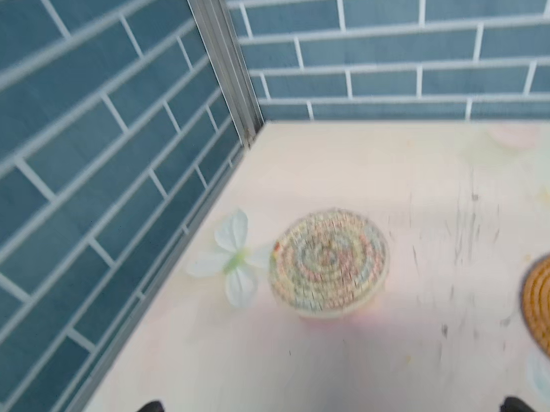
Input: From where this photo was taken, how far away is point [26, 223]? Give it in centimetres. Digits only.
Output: 32.0
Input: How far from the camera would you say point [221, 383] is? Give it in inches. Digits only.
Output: 9.5
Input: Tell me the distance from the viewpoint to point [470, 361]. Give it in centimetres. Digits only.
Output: 19.6
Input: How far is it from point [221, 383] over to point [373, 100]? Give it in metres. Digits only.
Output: 0.363
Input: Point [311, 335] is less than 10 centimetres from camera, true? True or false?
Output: False.
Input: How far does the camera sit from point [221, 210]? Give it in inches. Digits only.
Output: 14.4
